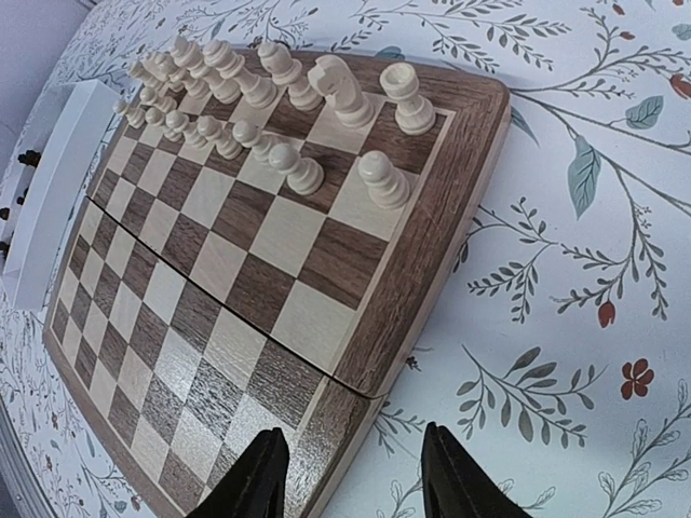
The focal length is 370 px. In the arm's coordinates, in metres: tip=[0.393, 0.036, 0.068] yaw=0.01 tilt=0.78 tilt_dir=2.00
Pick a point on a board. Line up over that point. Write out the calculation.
Board: at (327, 277)
Going straight down, the gripper lands at: (405, 409)
Offset right in the image ≈ -0.024 m
Offset up in the image ≈ 0.056 m
Image right, in the arm's axes = (cos(yaw), sin(yaw)) = (cos(0.01), sin(0.01)) = (1.000, 0.010)
Image up, in the arm's axes = (-sin(yaw), cos(yaw)) = (-0.010, 1.000)
Move = offset right · image right + offset up · image up = -0.024 · (1.000, 0.010) + 0.056 · (-0.010, 1.000) = (-0.025, 0.056) m
New position = tip + move = (0.393, 0.036) + (-0.025, 0.056) = (0.368, 0.092) m
Length of the move = √((-0.025)² + 0.056²) = 0.061 m
Already lined up (within 0.02 m)? 0.061 ≥ 0.02, so no
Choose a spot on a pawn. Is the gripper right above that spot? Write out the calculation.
Pawn: at (303, 172)
Going straight down, the gripper lands at: (405, 409)
Offset right in the image ≈ -0.030 m
Offset up in the image ≈ 0.100 m
Image right, in the arm's axes = (cos(yaw), sin(yaw)) = (cos(0.01), sin(0.01)) = (1.000, 0.010)
Image up, in the arm's axes = (-sin(yaw), cos(yaw)) = (-0.010, 1.000)
Move = offset right · image right + offset up · image up = -0.030 · (1.000, 0.010) + 0.100 · (-0.010, 1.000) = (-0.031, 0.100) m
New position = tip + move = (0.393, 0.036) + (-0.031, 0.100) = (0.362, 0.136) m
Length of the move = √((-0.031)² + 0.100²) = 0.105 m
Lined up (within 0.02 m)? 0.105 ≥ 0.02, so no
